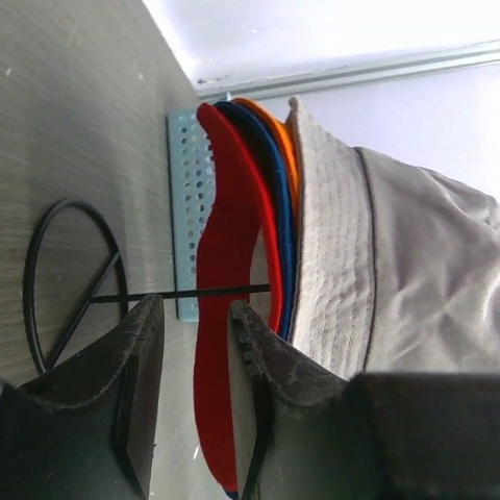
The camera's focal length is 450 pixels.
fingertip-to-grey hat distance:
0.111 m
